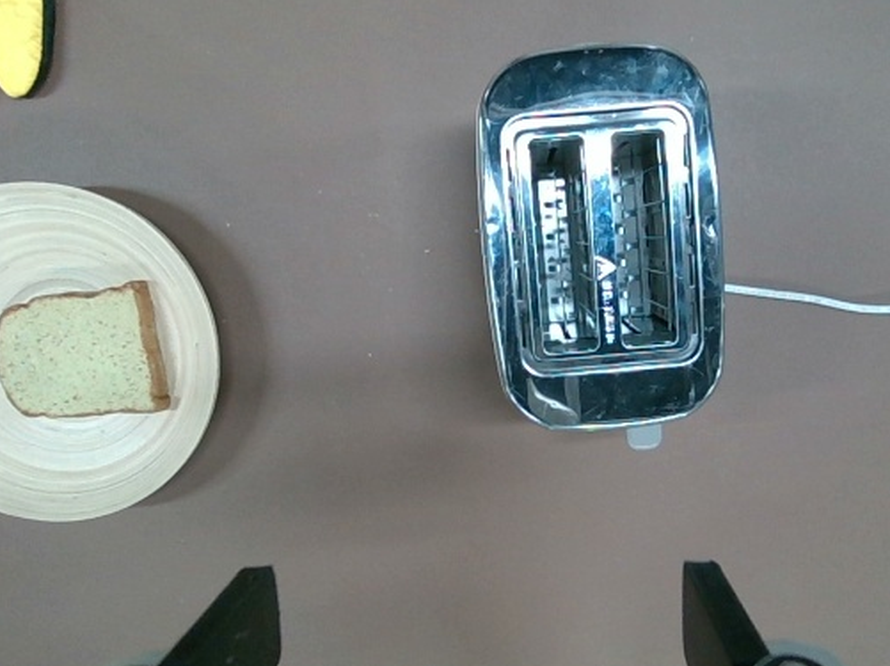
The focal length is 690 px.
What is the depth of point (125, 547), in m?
0.66
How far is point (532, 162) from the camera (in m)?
0.45
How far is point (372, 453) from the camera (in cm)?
64.9
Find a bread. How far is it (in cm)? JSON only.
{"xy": [73, 354], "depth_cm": 60.5}
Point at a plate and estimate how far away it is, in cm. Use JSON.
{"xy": [31, 238], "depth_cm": 60.1}
